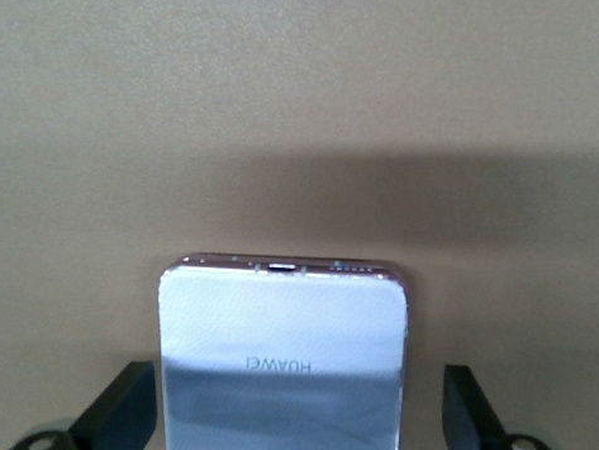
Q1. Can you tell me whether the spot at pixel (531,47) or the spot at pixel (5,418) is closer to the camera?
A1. the spot at pixel (531,47)

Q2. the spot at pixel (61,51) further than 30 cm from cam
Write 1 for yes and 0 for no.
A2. 0

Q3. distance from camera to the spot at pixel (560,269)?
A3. 15.2 cm

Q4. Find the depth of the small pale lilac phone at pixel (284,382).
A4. 15.4 cm

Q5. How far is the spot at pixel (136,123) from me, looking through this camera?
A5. 15.5 cm

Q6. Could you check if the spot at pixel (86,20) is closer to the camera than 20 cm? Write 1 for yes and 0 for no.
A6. 1

